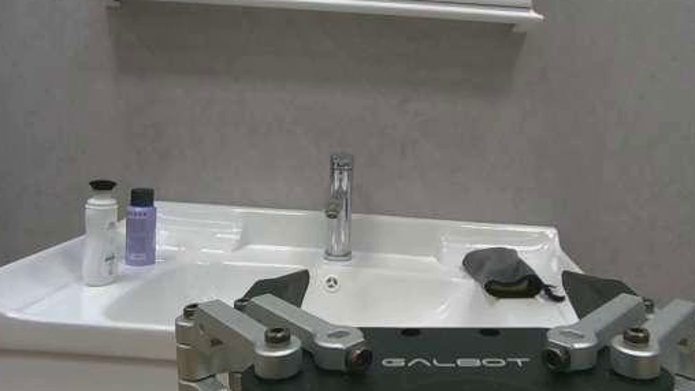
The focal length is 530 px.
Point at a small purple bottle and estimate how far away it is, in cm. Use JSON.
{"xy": [141, 227], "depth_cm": 80.4}
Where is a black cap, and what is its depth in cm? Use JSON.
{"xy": [103, 185], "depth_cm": 71.5}
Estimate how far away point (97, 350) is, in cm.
53.9
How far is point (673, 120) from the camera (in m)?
0.952
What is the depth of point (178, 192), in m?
0.982
